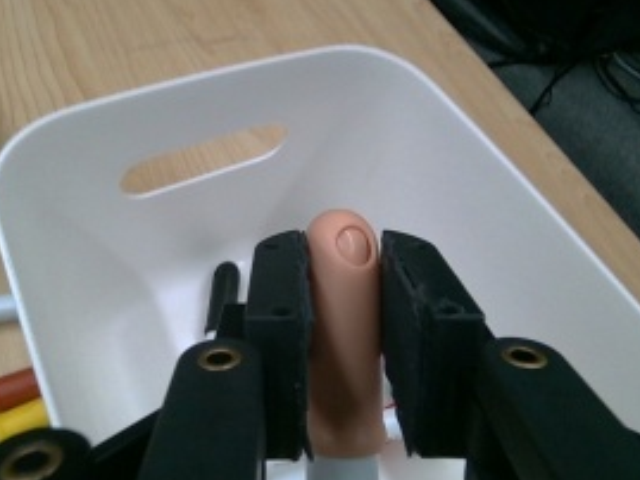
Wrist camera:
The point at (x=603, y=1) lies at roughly 58 inches from the camera.
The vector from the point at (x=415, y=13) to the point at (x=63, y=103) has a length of 13 inches.
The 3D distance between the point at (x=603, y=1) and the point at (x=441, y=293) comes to 68 inches.
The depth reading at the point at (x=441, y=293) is 3 inches.
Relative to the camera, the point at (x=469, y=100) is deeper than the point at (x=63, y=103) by 4 inches.
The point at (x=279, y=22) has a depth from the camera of 18 inches.
